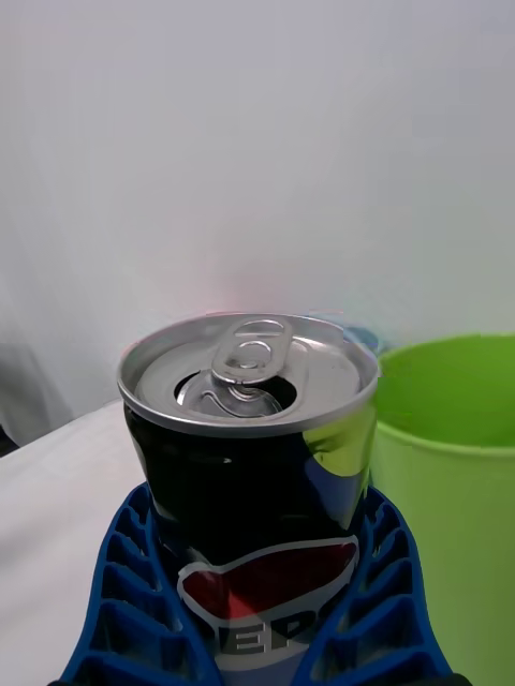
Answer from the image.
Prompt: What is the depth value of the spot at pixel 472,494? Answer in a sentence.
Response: Along the camera's viewing axis, the spot at pixel 472,494 is 21.5 centimeters out.

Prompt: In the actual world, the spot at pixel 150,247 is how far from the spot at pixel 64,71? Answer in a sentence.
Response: distance from the spot at pixel 150,247 to the spot at pixel 64,71 is roughly 30.4 centimeters

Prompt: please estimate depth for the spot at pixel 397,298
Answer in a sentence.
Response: Looking through the camera, the spot at pixel 397,298 is about 39.8 centimeters away.

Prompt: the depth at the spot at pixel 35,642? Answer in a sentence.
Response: Along the camera's viewing axis, the spot at pixel 35,642 is 41.8 centimeters out.

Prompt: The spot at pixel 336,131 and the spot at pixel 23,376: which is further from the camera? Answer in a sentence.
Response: Looking at the spot at pixel 336,131 and the spot at pixel 23,376, the one further back is the spot at pixel 23,376.

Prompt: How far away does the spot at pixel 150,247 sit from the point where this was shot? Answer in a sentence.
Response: From where the picture was taken, the spot at pixel 150,247 is about 66.9 centimeters away.

